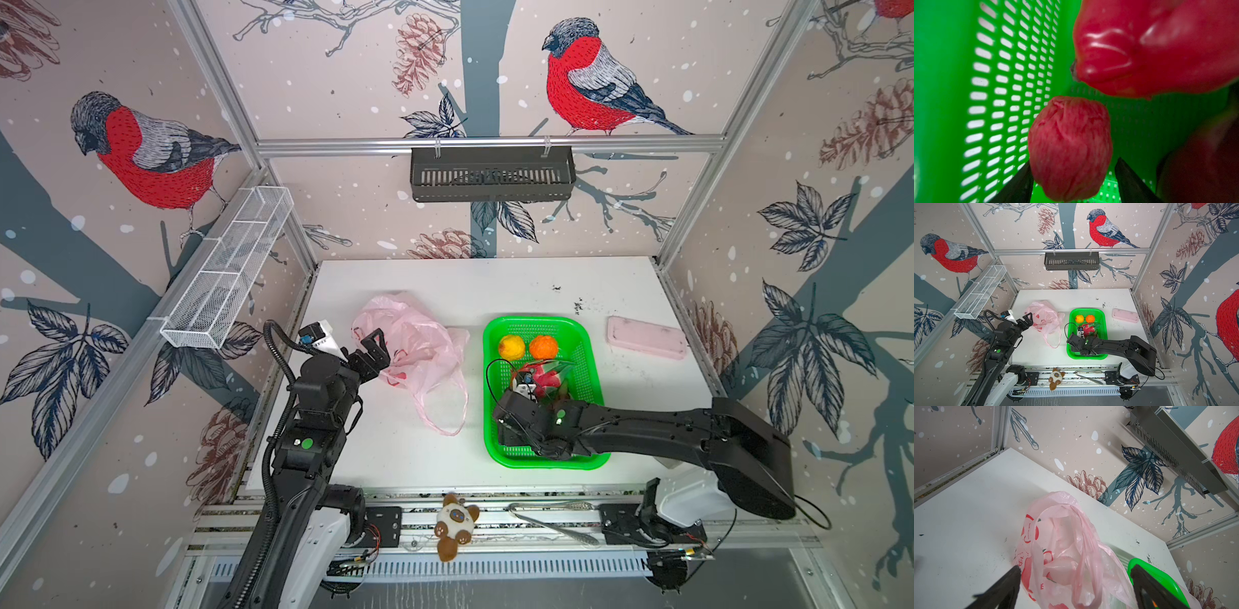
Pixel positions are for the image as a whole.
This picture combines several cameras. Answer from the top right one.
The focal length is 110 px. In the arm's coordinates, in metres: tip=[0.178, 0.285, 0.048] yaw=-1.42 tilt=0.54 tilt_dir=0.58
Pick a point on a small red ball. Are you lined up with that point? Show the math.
Small red ball: at (1069, 147)
Going straight down, the gripper lands at: (1074, 164)
Gap right in the picture ≈ 0.004 m
Gap up in the picture ≈ 0.024 m
Picture right, in the arm's axes = (cos(yaw), sin(yaw)) = (cos(-1.42), sin(-1.42)) = (0.150, -0.989)
Picture up, in the arm's axes = (-sin(yaw), cos(yaw)) = (0.989, 0.150)
Move = gap right * picture right + gap up * picture up = 0.004 * (0.150, -0.989) + 0.024 * (0.989, 0.150) = (0.024, 0.000) m
New position = tip + move = (0.178, 0.285) + (0.024, 0.000) = (0.202, 0.285) m
Length of the move = sqrt(0.024^2 + 0.000^2) = 0.024 m
Lined up (within 0.02 m)? 0.024 >= 0.02, so no
